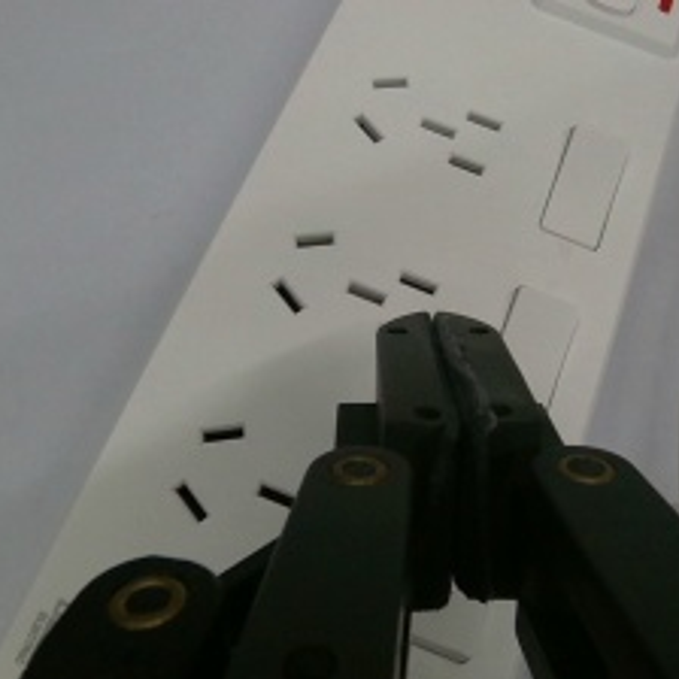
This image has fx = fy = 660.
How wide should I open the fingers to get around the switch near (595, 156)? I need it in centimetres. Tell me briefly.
The real-world width of the switch near (595, 156) is close to 1.4 cm.
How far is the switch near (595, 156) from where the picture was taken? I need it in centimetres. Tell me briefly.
In camera coordinates, the switch near (595, 156) has a depth of 15.0 cm.
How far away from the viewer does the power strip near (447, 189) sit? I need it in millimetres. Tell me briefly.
The power strip near (447, 189) has a depth from the camera of 144 mm.
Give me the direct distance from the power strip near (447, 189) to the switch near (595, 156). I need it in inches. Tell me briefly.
The straight-line distance between the power strip near (447, 189) and the switch near (595, 156) is 1.4 in.
